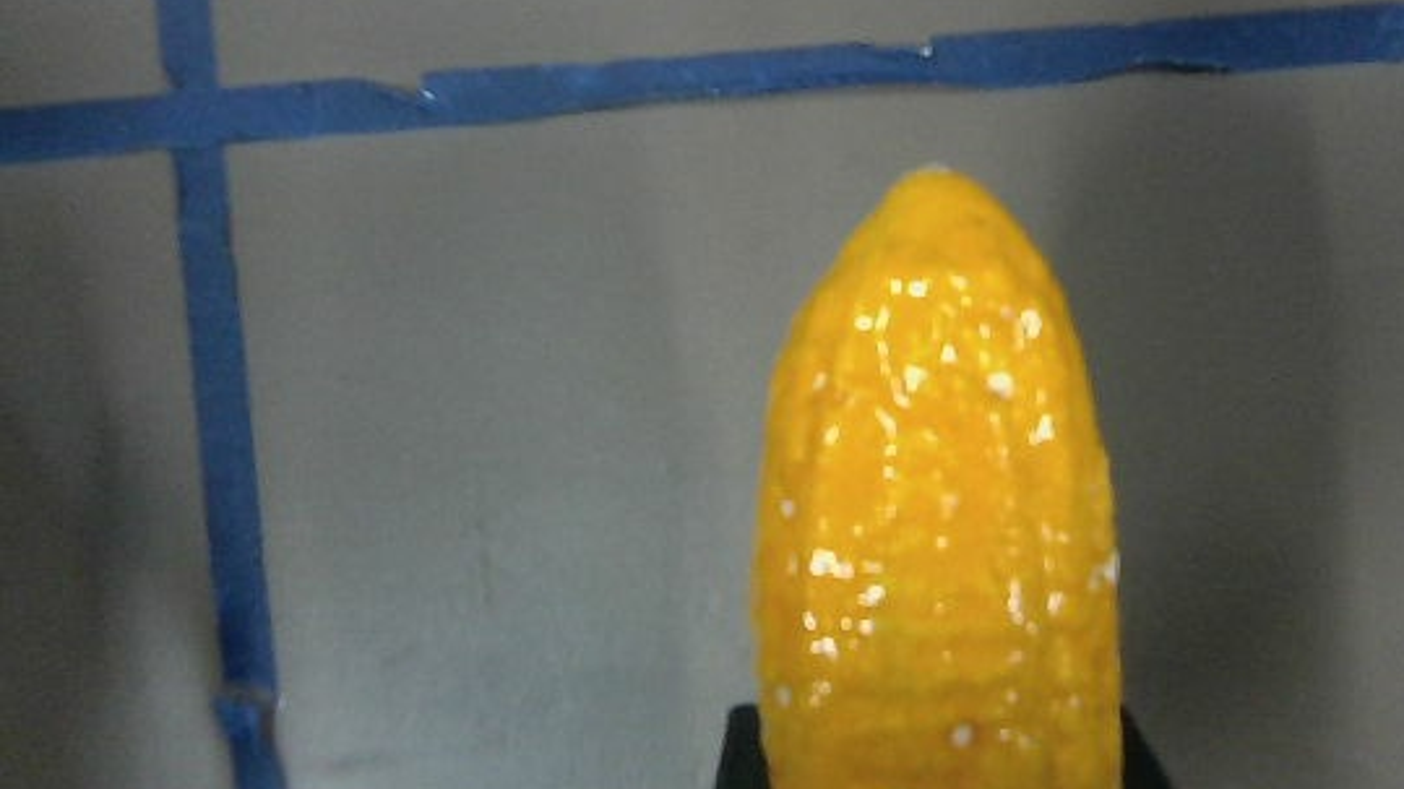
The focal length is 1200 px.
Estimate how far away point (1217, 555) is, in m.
0.210
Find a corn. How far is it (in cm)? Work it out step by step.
Pixel: (939, 576)
Opposite edges: (753, 568), (1118, 565)
Size in the image = sqrt((1118 - 753)^2 + (568 - 565)^2) = 365 px
Physical size: about 4.3 cm
Distance = focal length * physical size / size in the image = 1200 * 4.3 / 365 = 14.1 cm
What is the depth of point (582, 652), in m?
0.216
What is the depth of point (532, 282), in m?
0.212
